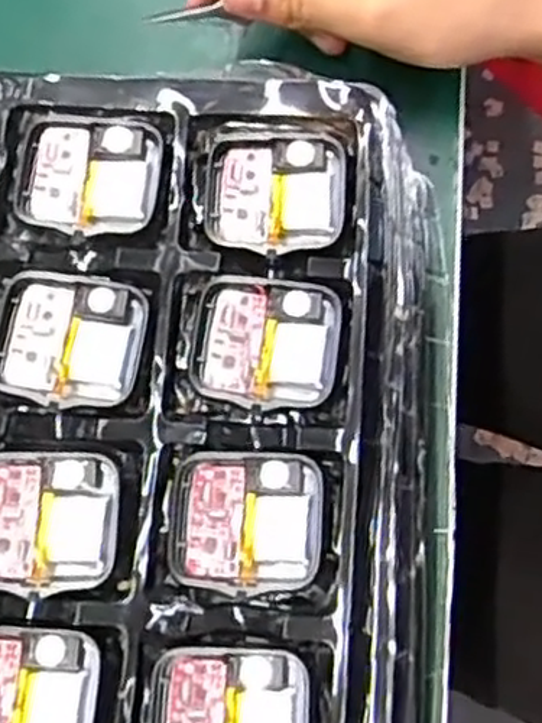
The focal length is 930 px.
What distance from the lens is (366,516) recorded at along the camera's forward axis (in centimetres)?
26.7

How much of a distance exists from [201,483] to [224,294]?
5.5 centimetres

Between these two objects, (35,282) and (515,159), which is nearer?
(35,282)

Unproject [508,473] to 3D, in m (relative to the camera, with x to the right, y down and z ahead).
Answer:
(0.164, 0.077, 0.639)

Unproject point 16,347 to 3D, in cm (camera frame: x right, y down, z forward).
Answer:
(-7.3, -0.5, 27.6)

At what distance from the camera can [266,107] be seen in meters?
0.282

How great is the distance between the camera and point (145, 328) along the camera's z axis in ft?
0.916

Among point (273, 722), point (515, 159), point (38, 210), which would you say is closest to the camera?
point (273, 722)

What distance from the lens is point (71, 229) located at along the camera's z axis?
28.1cm

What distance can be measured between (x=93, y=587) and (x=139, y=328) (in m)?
0.073

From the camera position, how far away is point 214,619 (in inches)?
10.52

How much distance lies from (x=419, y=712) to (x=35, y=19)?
1.085 ft

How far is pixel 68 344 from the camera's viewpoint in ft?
0.921

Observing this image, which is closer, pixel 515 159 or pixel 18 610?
pixel 18 610

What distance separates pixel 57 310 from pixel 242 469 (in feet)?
0.235

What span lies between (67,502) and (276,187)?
4.31 inches

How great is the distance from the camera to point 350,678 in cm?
25.7

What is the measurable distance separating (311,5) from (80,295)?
14.7 centimetres

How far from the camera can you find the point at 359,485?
268 millimetres

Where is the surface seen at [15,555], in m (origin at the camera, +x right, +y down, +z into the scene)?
(-0.070, 0.052, 0.269)

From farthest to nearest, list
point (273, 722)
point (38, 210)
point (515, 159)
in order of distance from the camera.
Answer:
1. point (515, 159)
2. point (38, 210)
3. point (273, 722)

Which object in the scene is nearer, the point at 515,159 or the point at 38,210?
the point at 38,210

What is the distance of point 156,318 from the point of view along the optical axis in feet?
0.912
